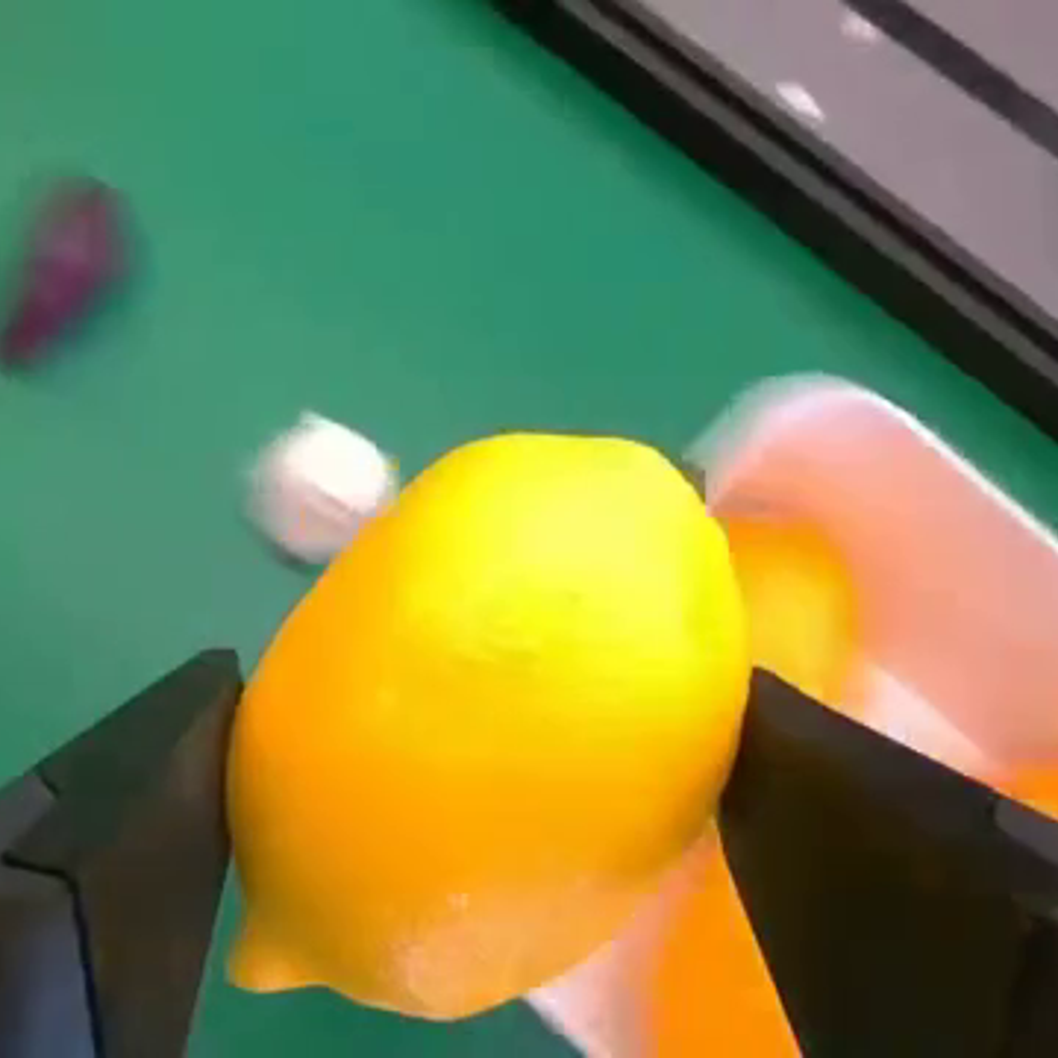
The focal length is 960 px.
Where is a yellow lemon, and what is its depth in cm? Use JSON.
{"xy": [489, 718], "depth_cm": 8.1}
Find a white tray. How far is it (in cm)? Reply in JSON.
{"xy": [1030, 671], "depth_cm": 21.5}
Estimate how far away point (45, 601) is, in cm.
24.8
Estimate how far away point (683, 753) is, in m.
0.086
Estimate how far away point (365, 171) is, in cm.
28.8
